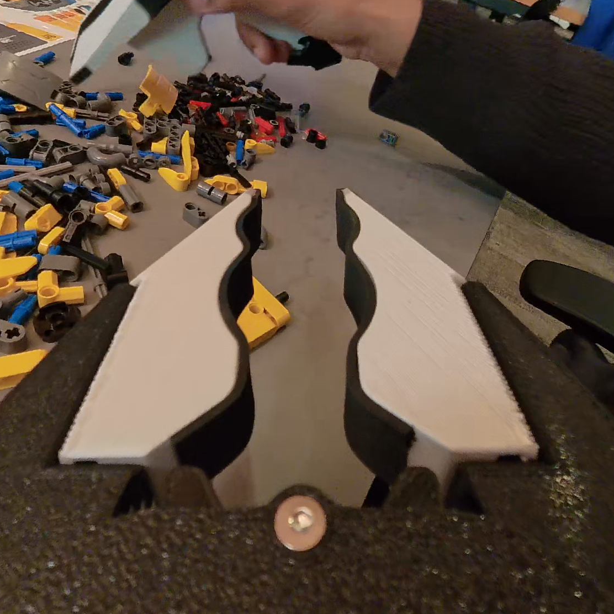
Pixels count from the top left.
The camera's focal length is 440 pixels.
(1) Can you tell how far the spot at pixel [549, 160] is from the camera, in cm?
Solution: 27.9
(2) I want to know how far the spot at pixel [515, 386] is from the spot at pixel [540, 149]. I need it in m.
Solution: 0.258
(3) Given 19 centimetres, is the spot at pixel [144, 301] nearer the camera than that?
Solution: Yes.
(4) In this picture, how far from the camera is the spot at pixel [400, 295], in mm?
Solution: 93
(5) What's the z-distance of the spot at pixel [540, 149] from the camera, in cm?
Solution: 27.6
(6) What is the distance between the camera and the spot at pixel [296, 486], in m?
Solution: 0.157
